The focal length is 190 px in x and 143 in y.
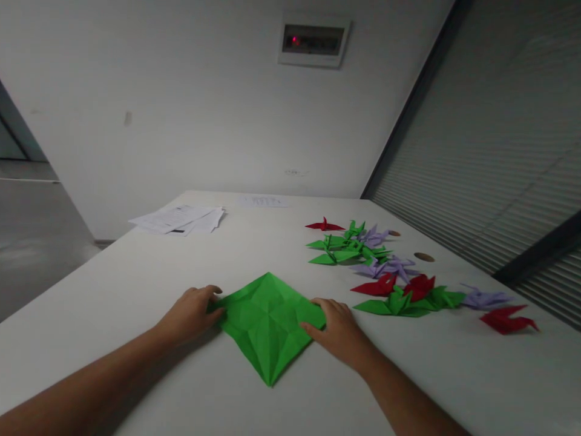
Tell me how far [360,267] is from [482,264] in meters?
0.48

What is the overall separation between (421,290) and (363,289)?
0.14m

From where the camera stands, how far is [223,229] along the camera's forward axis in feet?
2.27

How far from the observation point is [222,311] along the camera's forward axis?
14.71 inches

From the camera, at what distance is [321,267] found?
59.6 cm

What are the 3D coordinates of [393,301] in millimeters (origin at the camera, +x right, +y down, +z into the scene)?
(225, 248, 473)

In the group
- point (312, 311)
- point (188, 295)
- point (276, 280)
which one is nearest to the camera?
point (188, 295)

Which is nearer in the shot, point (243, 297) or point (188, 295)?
point (188, 295)

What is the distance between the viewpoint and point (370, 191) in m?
1.33

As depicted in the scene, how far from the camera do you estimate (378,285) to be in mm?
514

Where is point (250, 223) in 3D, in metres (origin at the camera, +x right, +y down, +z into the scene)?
(-0.164, 0.027, 0.756)

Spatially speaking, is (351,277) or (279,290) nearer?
(279,290)

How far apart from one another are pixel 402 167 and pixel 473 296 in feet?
2.98

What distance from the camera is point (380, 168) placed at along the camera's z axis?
124.2cm

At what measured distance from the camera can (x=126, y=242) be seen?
1.782 ft

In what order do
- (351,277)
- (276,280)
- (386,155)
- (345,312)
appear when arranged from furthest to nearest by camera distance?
(386,155)
(351,277)
(276,280)
(345,312)

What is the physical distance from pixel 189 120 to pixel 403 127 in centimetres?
115.8

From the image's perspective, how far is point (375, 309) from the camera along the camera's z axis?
46.8 centimetres

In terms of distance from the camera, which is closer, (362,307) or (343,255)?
(362,307)

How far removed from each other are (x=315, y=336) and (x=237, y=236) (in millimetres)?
439

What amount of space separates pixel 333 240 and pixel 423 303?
12.46 inches

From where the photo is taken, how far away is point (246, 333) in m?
0.36

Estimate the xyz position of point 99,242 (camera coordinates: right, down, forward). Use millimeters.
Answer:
(-1498, 255, 1278)
